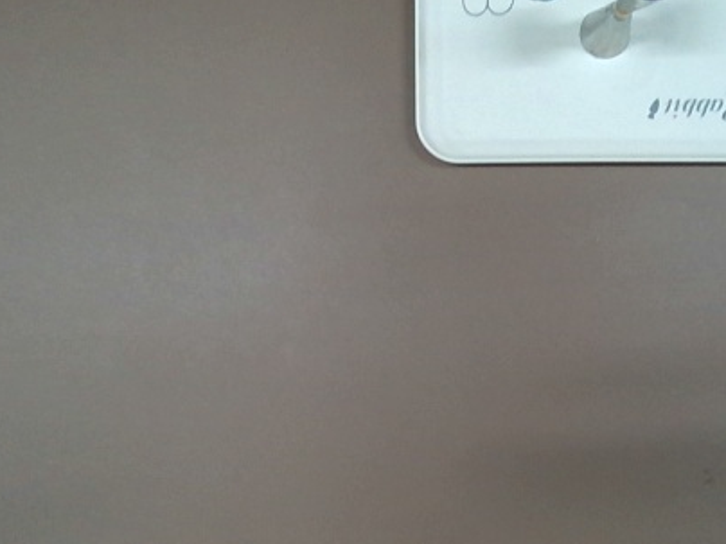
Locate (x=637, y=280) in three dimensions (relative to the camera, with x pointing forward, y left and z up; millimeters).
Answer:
(560, -226, -7)

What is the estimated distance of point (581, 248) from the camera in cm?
56.5

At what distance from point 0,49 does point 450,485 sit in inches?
20.35

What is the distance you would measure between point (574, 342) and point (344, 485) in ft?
0.741

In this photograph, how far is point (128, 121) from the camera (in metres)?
0.600

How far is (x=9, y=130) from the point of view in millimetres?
608

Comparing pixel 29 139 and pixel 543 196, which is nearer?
pixel 543 196

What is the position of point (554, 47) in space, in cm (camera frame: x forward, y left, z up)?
(57.1, -15.6, 18.2)

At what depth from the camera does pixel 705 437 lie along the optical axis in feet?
1.804

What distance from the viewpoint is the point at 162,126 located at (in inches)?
23.51

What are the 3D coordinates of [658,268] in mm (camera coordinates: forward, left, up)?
(559, -244, 3)

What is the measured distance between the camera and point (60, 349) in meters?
0.598

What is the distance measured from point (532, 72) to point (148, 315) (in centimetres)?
37.4

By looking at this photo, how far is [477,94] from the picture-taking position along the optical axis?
574 mm

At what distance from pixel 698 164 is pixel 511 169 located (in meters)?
0.154

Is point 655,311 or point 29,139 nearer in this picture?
point 655,311

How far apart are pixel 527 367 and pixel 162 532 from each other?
13.28 inches

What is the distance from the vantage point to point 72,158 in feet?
1.976

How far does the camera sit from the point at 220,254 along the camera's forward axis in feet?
1.934

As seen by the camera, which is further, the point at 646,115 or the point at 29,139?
the point at 29,139

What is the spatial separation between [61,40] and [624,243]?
1.610 feet
